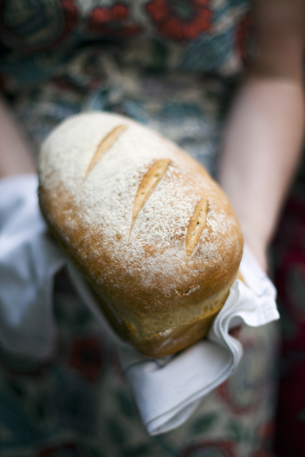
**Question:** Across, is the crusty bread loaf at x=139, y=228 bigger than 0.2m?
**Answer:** no

